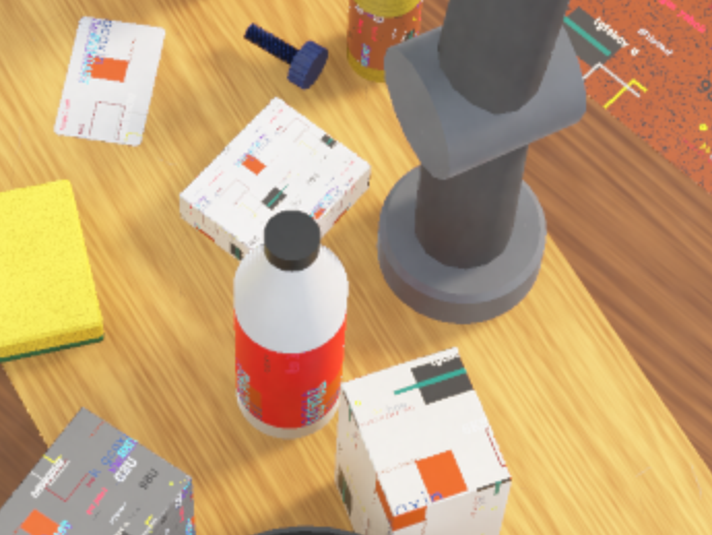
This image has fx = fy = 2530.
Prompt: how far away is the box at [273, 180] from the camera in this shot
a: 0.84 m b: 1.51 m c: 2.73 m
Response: b: 1.51 m

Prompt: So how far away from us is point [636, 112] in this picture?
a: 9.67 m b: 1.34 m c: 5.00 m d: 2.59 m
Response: d: 2.59 m

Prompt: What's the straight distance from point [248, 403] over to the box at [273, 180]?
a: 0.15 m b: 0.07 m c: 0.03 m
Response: a: 0.15 m

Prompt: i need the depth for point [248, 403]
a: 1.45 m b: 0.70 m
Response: a: 1.45 m

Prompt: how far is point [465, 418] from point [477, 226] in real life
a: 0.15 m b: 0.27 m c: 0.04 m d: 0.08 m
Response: a: 0.15 m

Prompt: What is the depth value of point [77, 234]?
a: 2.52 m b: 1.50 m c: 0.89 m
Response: b: 1.50 m

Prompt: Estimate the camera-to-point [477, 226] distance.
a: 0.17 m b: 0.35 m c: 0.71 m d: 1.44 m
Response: d: 1.44 m

